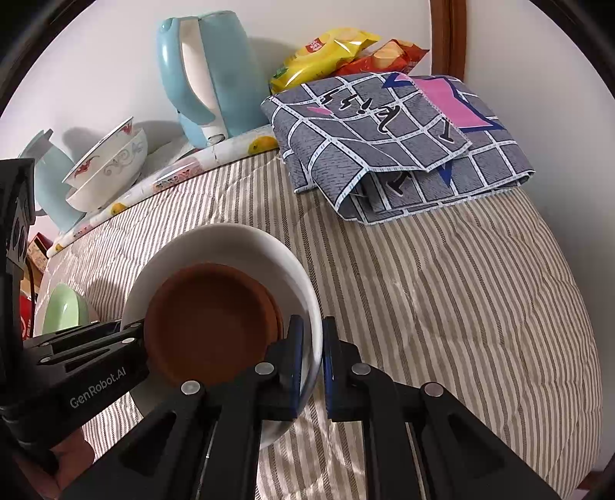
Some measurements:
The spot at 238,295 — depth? Approximately 12 cm.
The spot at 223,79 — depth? Approximately 21 cm.
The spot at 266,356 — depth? Approximately 9 cm.
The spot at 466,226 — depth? Approximately 18 cm.
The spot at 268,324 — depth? Approximately 11 cm.
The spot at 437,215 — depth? Approximately 19 cm.
